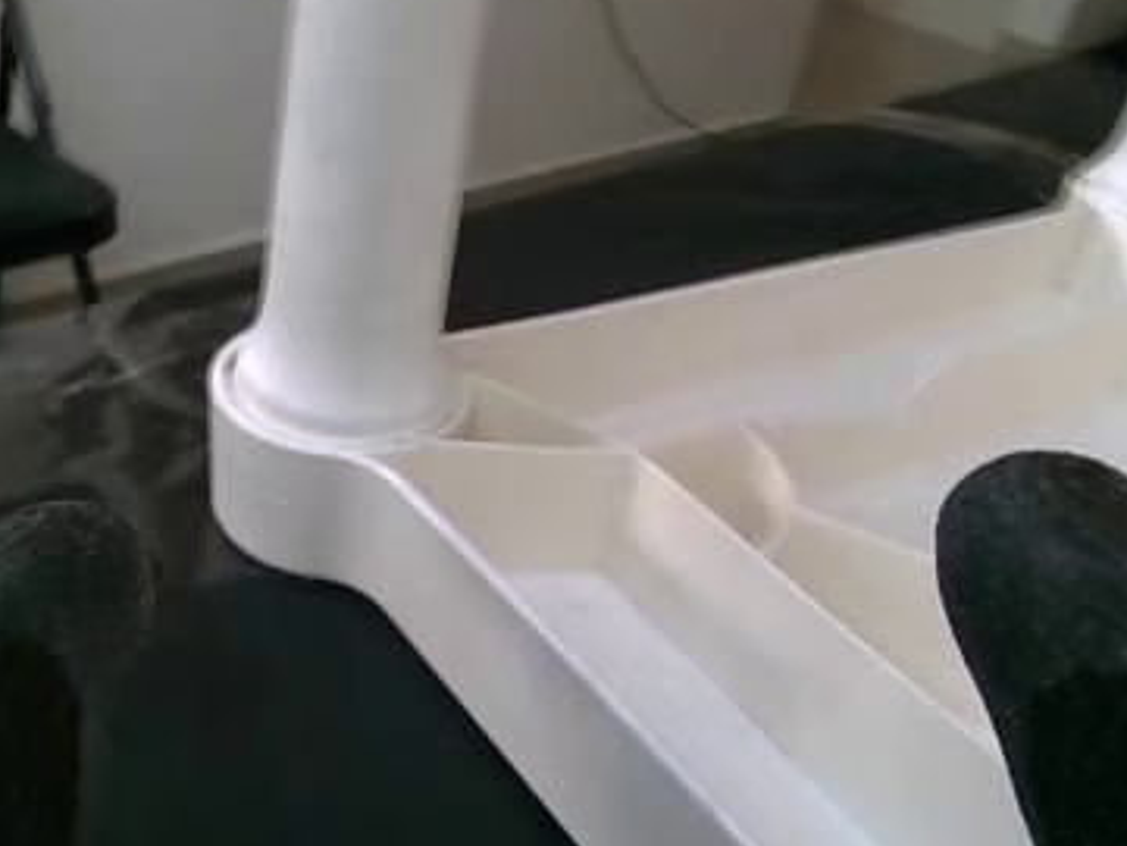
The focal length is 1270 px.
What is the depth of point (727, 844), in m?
0.196
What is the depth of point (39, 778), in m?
0.081
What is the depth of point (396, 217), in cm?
27.5
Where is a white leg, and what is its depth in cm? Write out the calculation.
Position in the image: (358, 42)
Opposite edges: (293, 33), (476, 53)
Span in the image = √((476 − 293)² + (53 − 33)²) = 184 px
Real span ≈ 3.8 cm
Distance = focal length × real span / span in the image = 1270 × 3.8 / 184 = 26.2 cm
